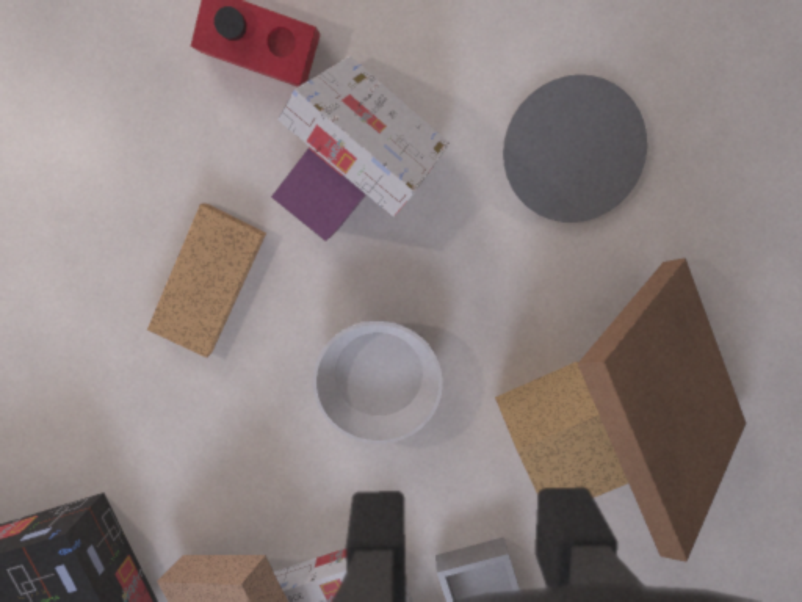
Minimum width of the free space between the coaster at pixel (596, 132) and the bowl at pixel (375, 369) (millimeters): 117 mm
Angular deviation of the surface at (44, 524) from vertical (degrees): 0°
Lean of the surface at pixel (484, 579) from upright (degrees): 90°
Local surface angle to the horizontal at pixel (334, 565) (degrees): 89°
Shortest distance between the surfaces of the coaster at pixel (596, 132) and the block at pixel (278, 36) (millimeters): 138 mm
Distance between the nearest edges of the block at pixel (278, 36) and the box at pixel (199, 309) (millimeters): 94 mm
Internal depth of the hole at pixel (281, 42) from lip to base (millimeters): 5 mm
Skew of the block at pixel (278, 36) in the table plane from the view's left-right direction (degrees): 19°
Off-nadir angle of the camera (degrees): 13°
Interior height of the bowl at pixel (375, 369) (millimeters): 19 mm
